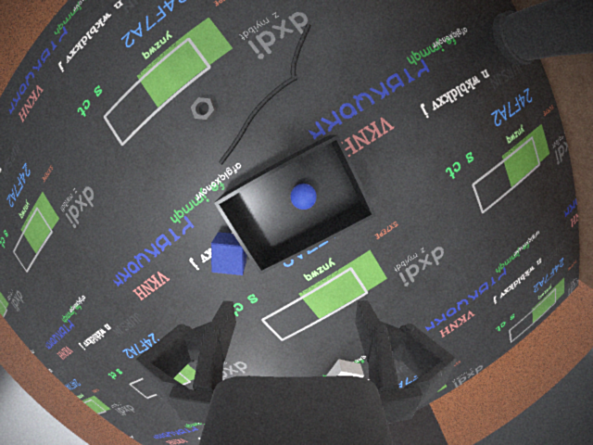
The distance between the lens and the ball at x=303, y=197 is three hundred fourteen millimetres.
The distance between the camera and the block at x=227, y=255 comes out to three hundred twenty-six millimetres.
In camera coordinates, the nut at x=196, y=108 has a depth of three hundred millimetres.
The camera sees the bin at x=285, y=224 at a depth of three hundred fifty-six millimetres.
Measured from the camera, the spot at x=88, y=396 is four hundred eighty-eight millimetres away.
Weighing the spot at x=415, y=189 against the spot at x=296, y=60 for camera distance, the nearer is the spot at x=296, y=60.
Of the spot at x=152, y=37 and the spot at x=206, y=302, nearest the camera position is the spot at x=152, y=37.
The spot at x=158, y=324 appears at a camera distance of four hundred six millimetres.
